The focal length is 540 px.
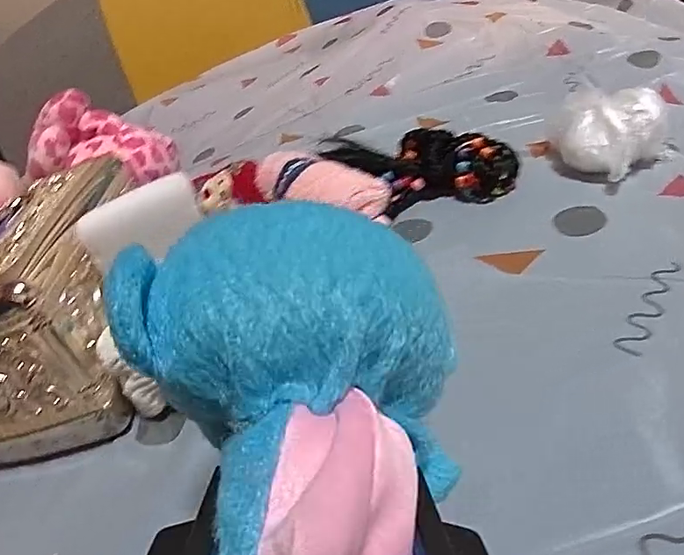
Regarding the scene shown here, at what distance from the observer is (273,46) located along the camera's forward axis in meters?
0.861

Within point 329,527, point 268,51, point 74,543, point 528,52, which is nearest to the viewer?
point 329,527

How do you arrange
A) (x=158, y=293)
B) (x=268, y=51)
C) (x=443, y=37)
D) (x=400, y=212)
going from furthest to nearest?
1. (x=268, y=51)
2. (x=443, y=37)
3. (x=400, y=212)
4. (x=158, y=293)

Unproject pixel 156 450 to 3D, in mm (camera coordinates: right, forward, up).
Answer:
(-87, 234, -80)

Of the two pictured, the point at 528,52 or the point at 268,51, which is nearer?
the point at 528,52

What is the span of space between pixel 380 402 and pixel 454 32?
550 millimetres

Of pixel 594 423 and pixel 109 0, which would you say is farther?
pixel 109 0

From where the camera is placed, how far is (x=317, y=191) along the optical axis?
32.5cm

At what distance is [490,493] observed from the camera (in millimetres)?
165

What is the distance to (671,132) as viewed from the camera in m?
0.321

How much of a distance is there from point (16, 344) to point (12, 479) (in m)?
0.097

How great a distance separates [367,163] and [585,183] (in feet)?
0.468

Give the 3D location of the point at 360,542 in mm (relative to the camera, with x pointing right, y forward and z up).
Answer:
(3, 80, -43)

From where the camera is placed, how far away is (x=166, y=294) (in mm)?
103

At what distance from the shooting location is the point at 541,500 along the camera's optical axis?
15.5 centimetres

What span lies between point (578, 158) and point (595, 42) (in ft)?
0.748

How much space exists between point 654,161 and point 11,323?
0.371 meters

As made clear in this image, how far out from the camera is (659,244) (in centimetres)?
23.9

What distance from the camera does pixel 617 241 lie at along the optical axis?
0.253 metres

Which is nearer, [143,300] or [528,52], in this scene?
[143,300]

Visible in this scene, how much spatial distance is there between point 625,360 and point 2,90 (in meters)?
1.301

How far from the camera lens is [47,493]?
0.228 metres

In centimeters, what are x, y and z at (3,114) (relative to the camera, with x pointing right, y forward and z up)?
(-76.8, 103.1, 40.0)
